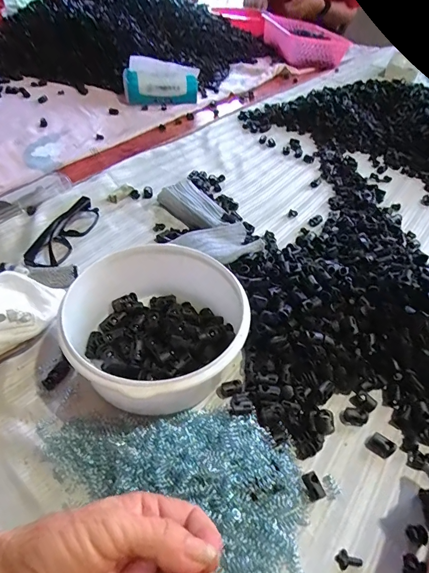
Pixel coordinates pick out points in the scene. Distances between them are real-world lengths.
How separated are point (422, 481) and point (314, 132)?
2.258 ft

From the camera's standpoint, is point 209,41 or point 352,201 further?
point 209,41

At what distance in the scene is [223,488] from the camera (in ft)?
0.888

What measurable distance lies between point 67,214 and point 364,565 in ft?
1.634

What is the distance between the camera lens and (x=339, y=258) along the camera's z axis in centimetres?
45.8

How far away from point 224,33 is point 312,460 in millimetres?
1337

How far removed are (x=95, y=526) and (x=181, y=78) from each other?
89.8cm

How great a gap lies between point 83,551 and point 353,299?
0.327 meters

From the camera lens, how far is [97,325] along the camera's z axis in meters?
0.378

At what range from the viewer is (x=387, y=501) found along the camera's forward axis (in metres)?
0.291

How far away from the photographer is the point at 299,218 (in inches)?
21.91

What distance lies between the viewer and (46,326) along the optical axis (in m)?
0.367

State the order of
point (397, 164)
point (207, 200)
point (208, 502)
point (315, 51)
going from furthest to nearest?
point (315, 51) → point (397, 164) → point (207, 200) → point (208, 502)

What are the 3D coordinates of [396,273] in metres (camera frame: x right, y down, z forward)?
(0.191, -0.014, 0.381)

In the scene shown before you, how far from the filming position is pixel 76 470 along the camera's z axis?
0.948ft

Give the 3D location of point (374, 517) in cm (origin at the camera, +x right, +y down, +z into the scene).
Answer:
(12.5, 18.0, 28.3)

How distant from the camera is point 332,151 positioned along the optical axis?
2.349 feet

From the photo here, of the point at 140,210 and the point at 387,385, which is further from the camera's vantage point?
the point at 140,210

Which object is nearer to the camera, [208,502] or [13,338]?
[208,502]

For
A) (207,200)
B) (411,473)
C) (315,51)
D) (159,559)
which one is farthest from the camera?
(315,51)

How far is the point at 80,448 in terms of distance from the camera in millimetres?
297

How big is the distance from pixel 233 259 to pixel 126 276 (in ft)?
0.442

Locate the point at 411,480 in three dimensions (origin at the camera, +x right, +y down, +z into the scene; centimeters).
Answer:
(16.5, 16.2, 30.4)
